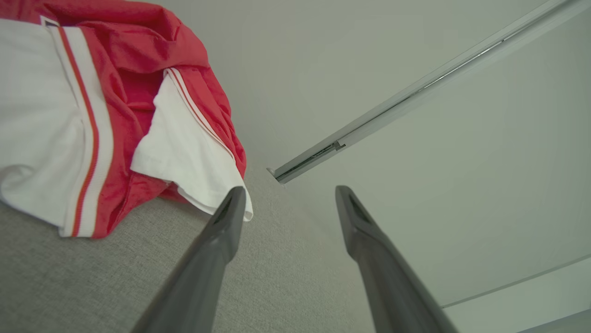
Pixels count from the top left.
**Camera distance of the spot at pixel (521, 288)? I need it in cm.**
Roughly 101.3 cm.

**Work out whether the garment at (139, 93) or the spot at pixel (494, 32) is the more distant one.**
The spot at pixel (494, 32), by depth.

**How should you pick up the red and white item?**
Pinch a fold of the fabric and lift.

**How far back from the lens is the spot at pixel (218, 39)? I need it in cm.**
60.4 cm, roughly.

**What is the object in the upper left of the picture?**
A red and white garment.

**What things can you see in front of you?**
A red and white piece of clothing on a grey surface, next to a pale panel with a metal track.

